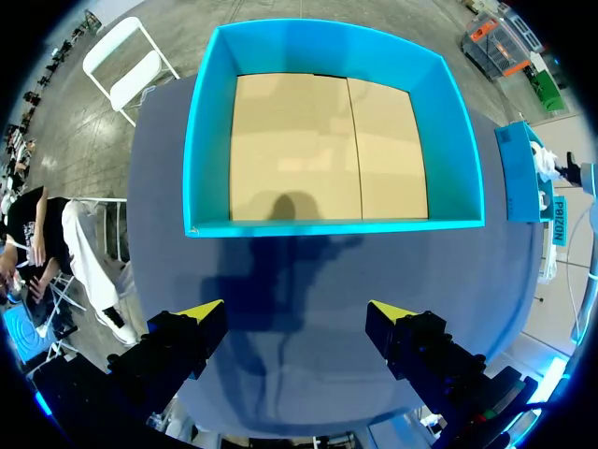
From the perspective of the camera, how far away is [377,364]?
33.7cm

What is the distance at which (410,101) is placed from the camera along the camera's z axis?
1.002 ft

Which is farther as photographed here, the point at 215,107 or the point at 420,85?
the point at 420,85

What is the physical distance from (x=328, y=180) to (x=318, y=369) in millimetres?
368

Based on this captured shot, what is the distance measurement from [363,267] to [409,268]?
10.0 centimetres

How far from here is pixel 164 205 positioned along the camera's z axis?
0.294m

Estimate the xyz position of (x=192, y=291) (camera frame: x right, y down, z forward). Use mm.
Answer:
(-189, 111, 306)

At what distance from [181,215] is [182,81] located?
0.292m

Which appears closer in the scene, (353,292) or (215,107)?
(215,107)

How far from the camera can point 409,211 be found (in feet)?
1.045

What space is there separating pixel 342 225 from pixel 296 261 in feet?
0.516

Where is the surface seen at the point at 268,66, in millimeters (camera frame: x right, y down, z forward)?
(-52, -294, 267)

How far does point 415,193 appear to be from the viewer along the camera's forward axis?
318 mm

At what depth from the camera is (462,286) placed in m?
0.342

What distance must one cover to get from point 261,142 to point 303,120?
0.266 ft

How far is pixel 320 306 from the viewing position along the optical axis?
0.320 metres

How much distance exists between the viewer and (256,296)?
1.027 feet

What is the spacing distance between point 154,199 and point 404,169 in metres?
0.462

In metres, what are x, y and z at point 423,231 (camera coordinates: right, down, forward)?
(0.243, 0.005, 0.325)

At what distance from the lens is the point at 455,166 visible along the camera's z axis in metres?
0.232

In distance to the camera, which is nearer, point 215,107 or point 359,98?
point 215,107
